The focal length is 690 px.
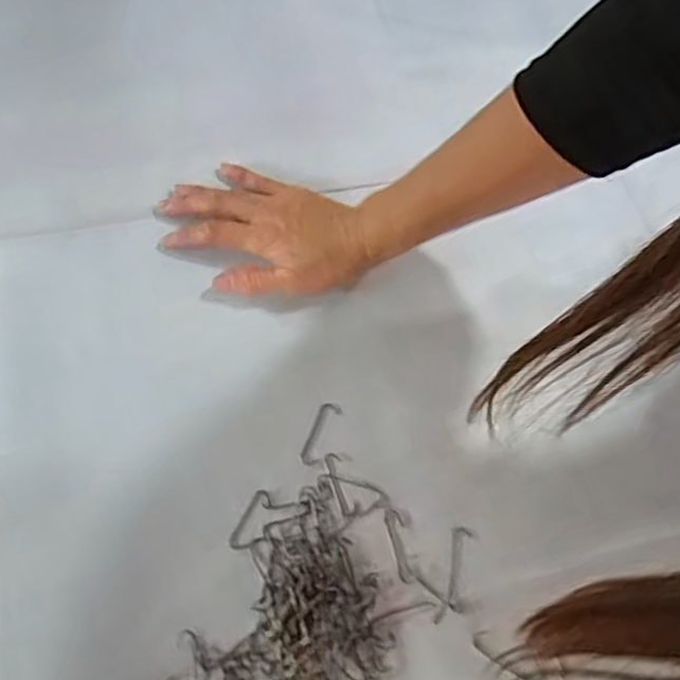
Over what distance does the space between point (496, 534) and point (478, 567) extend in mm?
23

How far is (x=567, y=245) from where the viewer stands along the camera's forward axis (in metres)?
0.531

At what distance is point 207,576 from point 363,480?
4.43 inches

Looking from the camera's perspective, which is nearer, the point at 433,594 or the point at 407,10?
the point at 433,594

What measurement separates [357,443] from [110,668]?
19.5 cm

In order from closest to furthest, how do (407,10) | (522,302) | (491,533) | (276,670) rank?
(276,670)
(491,533)
(522,302)
(407,10)

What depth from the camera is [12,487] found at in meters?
0.430

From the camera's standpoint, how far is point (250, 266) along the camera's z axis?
0.475 m

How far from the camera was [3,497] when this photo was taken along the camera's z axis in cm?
42.7

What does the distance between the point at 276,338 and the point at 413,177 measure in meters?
0.145

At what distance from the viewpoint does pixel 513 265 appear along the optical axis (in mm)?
529

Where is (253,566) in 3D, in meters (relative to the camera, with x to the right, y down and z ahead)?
(-0.054, 0.133, 0.432)

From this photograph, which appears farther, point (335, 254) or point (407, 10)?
point (407, 10)

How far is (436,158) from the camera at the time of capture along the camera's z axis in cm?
42.5

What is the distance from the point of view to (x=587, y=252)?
20.78 inches

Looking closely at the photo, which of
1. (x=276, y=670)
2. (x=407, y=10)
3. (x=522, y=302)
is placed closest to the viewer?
(x=276, y=670)

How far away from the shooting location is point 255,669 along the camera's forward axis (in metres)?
0.411

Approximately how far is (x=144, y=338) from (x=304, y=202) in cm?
14.9

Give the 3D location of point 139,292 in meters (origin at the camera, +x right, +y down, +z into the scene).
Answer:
(-0.145, -0.034, 0.483)

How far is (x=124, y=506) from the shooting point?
1.450 feet

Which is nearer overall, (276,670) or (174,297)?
(276,670)

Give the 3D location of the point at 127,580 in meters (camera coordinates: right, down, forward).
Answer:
(-0.129, 0.144, 0.425)

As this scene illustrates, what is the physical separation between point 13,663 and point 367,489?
22.7cm
